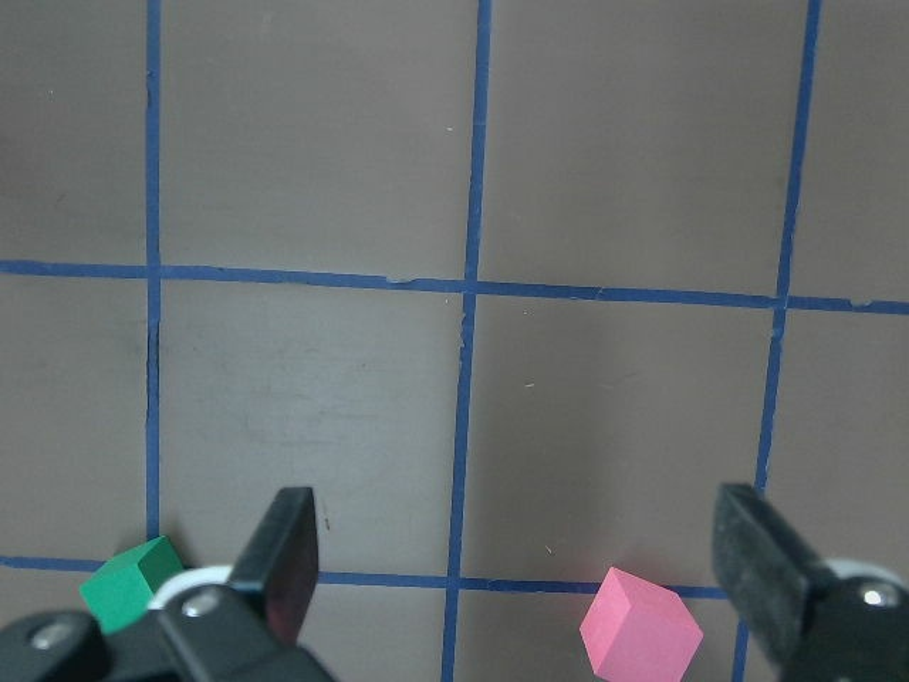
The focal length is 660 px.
- The green cube at <118, 593> within 600 mm of the fingers' ends?
1: No
2: Yes
- 2: Yes
- What's the remaining forward stroke to the pink cube at <642, 635>?
1: 184 mm
2: 274 mm
3: 408 mm
4: 123 mm
- 2: 274 mm
- sideways and vertical correction to aim the gripper at the pink cube at <642, 635>?
1: left: 108 mm, then down: 234 mm
2: right: 108 mm, then down: 234 mm
3: right: 108 mm, then up: 234 mm
4: left: 108 mm, then up: 234 mm
- 2: right: 108 mm, then down: 234 mm
